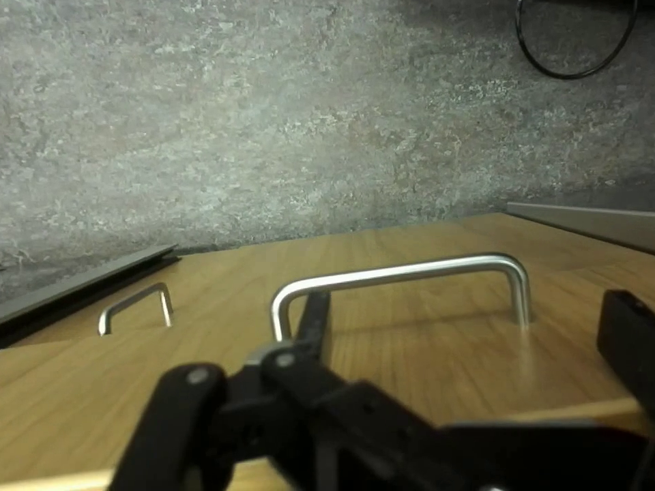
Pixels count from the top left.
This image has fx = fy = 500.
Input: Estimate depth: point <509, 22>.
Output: 88.7 centimeters
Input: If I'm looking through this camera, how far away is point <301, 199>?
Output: 95.3 centimeters
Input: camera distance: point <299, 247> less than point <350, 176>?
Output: yes
